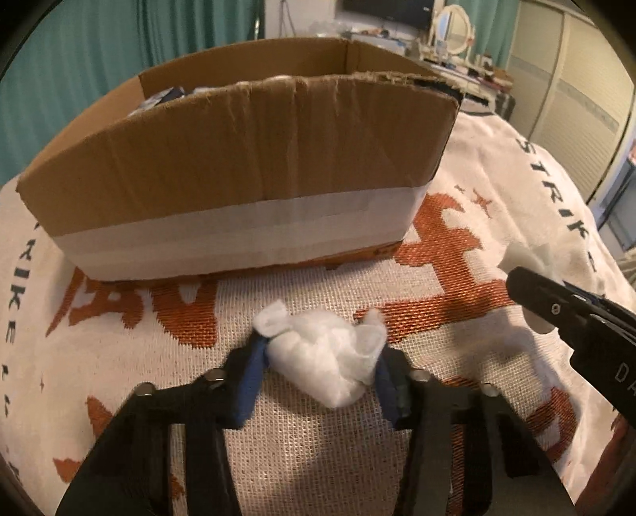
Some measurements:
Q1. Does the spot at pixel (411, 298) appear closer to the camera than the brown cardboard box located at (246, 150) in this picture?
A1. no

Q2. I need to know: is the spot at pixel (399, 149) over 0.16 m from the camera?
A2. no

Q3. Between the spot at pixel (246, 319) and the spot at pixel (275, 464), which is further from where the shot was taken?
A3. spot at pixel (246, 319)

